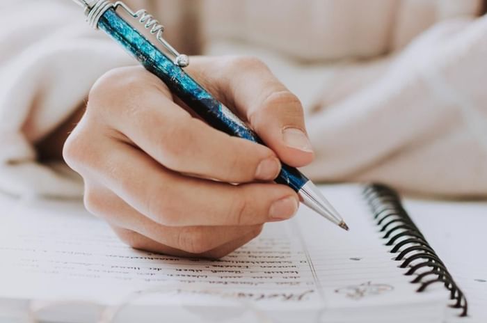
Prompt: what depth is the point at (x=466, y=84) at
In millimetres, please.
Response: It's 459 millimetres away.

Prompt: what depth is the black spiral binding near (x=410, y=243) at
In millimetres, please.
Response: It's 367 millimetres away.

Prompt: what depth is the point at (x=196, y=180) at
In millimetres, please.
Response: It's 322 millimetres away.

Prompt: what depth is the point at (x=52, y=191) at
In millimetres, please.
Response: It's 433 millimetres away.

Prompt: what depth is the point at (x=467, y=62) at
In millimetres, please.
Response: It's 457 millimetres away.

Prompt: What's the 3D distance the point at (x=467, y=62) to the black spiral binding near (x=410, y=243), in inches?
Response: About 5.3 inches apart.

